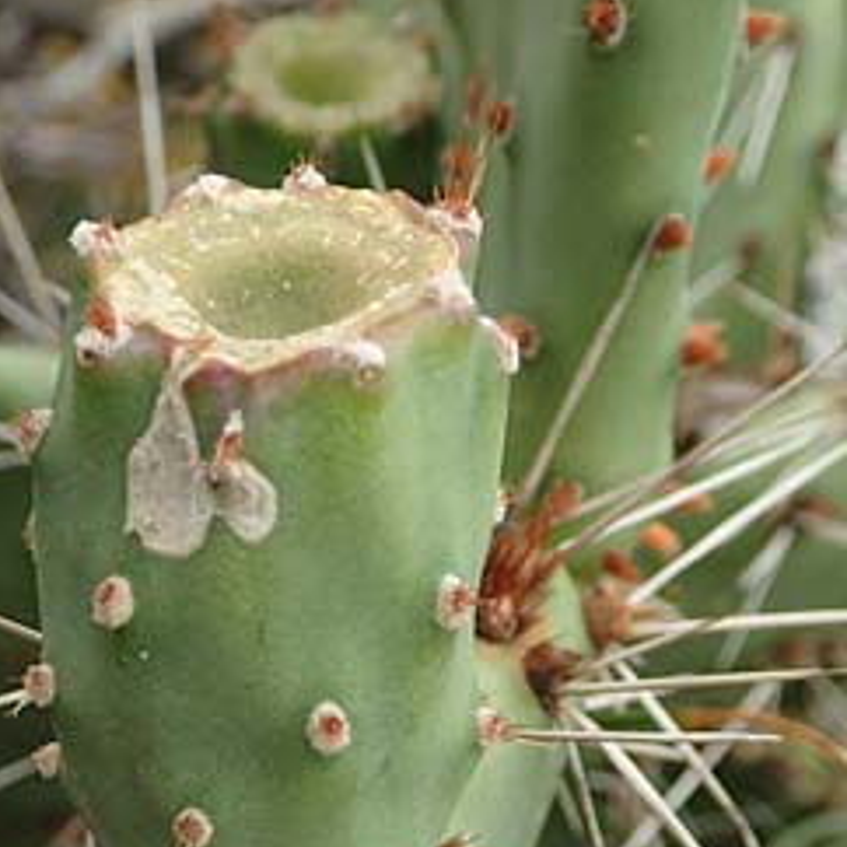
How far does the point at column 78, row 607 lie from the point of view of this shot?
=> 230 millimetres
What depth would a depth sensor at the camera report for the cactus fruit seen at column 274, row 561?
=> 223 millimetres
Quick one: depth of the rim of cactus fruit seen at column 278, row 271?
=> 231 millimetres
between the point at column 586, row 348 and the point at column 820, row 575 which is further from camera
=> the point at column 820, row 575
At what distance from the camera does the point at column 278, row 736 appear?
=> 229 millimetres
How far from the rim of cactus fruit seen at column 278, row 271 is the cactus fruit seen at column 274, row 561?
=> 18 millimetres
